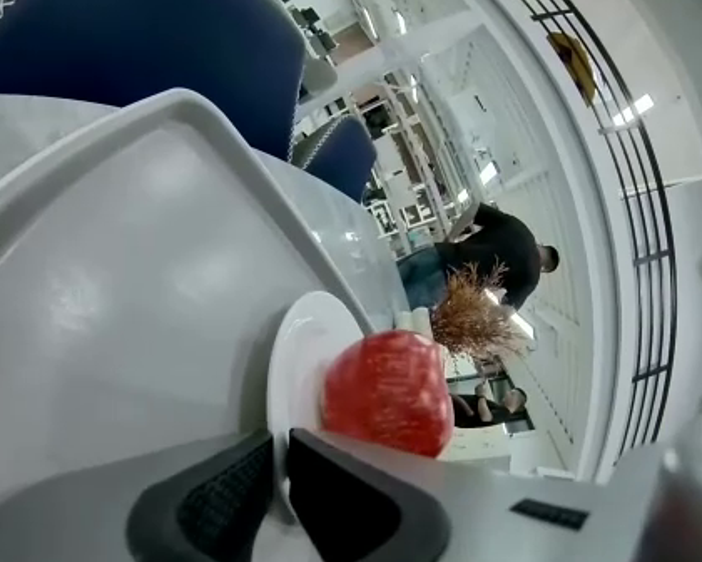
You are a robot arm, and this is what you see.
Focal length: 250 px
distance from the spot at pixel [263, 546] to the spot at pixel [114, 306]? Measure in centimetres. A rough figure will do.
15
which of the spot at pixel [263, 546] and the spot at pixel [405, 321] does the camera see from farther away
spot at pixel [405, 321]
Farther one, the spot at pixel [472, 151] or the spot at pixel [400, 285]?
spot at pixel [472, 151]
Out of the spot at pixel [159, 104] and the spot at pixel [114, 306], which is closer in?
spot at pixel [114, 306]
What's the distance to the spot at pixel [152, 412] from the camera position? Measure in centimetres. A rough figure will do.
6
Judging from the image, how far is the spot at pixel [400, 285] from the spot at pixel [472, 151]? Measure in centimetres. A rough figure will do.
212
